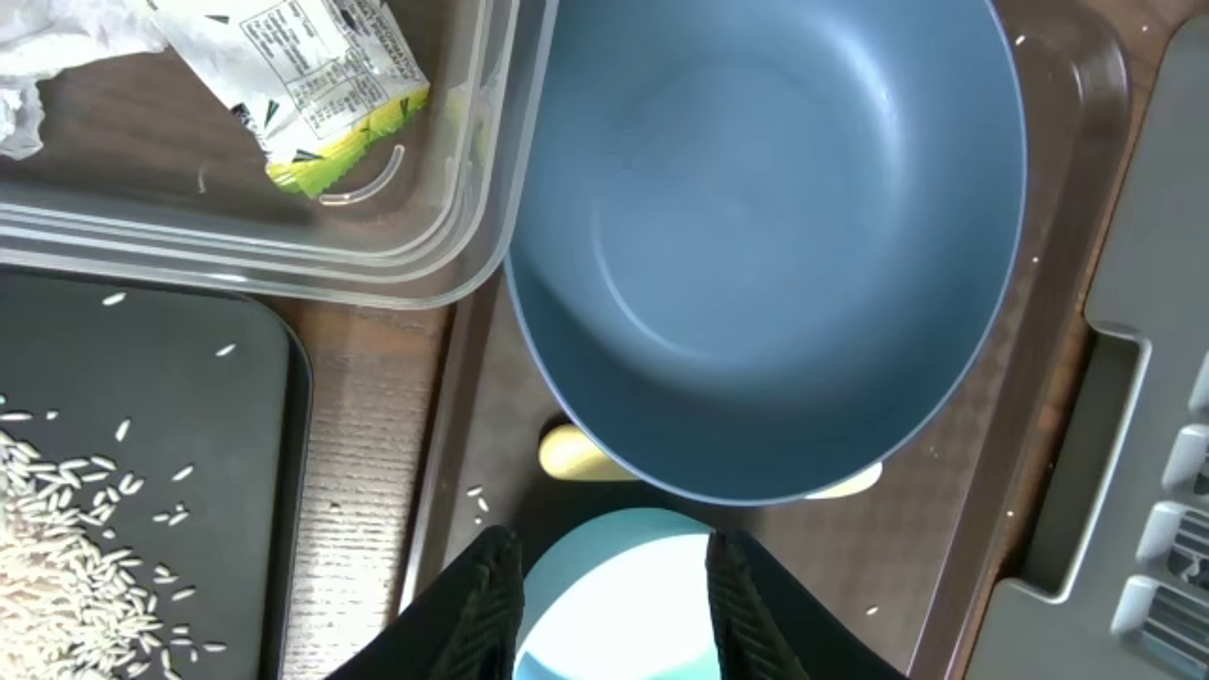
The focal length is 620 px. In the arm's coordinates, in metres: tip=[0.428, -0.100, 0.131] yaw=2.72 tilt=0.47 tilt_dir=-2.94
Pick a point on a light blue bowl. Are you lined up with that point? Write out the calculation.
Light blue bowl: at (762, 255)
Going straight down, the gripper lands at: (462, 367)
Gap right in the picture ≈ 0.122 m
Gap up in the picture ≈ 0.039 m
Picture right, in the arm's axes = (cos(yaw), sin(yaw)) = (cos(2.72), sin(2.72)) = (-0.912, 0.409)
Picture up, in the arm's axes = (-sin(yaw), cos(yaw)) = (-0.409, -0.912)
Move = gap right · picture right + gap up · picture up = 0.122 · (-0.912, 0.409) + 0.039 · (-0.409, -0.912) = (-0.127, 0.014) m
New position = tip + move = (0.428, -0.100) + (-0.127, 0.014) = (0.301, -0.086) m
Length of the move = √((-0.127)² + 0.014²) = 0.128 m
Lined up (within 0.02 m)? 0.128 ≥ 0.02, so no
